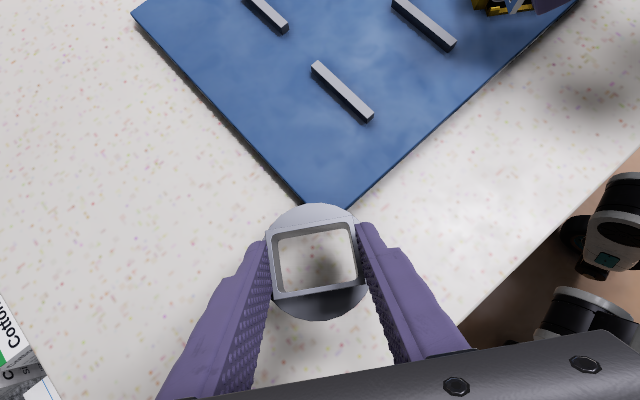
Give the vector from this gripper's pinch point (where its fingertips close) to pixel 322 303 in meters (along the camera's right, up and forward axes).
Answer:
(0.005, -0.031, 0.000)

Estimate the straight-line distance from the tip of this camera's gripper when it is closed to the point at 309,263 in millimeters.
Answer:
53

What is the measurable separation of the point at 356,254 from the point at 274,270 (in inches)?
1.82

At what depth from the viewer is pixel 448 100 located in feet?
0.886

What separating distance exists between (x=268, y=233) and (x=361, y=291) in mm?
65

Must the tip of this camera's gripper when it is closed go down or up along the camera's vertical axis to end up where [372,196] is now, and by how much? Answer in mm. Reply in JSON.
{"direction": "up", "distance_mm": 33}

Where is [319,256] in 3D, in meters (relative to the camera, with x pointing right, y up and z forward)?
(0.000, -0.042, 0.258)

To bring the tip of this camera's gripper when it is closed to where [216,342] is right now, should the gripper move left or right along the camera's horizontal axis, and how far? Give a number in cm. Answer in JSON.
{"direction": "left", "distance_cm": 2.9}

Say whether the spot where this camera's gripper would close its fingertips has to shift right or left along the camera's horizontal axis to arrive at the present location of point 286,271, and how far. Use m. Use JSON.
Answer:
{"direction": "left", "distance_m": 0.021}

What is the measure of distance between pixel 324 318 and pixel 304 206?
6.9 cm

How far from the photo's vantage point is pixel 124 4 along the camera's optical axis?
0.325m

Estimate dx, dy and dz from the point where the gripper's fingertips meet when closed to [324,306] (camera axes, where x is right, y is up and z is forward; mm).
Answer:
(6, -33, 0)

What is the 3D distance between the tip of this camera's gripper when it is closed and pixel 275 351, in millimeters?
88

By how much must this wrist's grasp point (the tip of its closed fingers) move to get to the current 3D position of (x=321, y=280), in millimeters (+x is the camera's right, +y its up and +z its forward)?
(5, -29, 47)

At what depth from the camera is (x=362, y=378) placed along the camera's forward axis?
7.1cm

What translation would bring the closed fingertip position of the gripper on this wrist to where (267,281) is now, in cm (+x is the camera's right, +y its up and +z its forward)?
(-2.3, -1.2, -2.7)

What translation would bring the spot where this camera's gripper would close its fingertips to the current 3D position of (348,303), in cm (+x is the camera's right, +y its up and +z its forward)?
(2.0, -3.1, -0.1)

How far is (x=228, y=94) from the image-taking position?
28.2 centimetres

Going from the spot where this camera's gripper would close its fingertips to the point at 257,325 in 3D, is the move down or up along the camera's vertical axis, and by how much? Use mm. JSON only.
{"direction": "down", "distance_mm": 23}

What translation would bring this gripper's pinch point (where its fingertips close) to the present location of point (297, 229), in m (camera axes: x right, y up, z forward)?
(-0.009, 0.013, -0.008)
